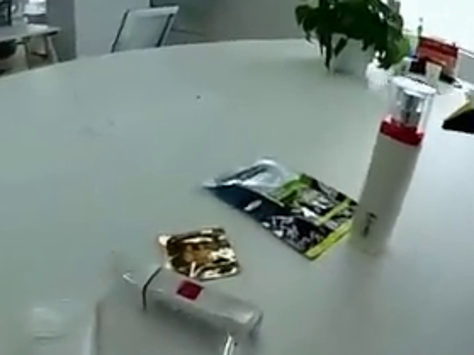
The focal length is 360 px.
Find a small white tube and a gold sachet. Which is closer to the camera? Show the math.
Small white tube: pixel (197, 301), depth ≈ 23.5 cm
Gold sachet: pixel (199, 252), depth ≈ 31.7 cm
Depths: 23.5 < 31.7
Closer to the camera: small white tube
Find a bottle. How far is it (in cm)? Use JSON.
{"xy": [389, 165], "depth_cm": 27.4}
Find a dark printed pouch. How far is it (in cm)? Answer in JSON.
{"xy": [287, 202], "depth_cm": 38.2}
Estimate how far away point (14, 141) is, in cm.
50.0
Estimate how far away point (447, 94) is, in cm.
104.7
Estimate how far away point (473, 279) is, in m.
0.287
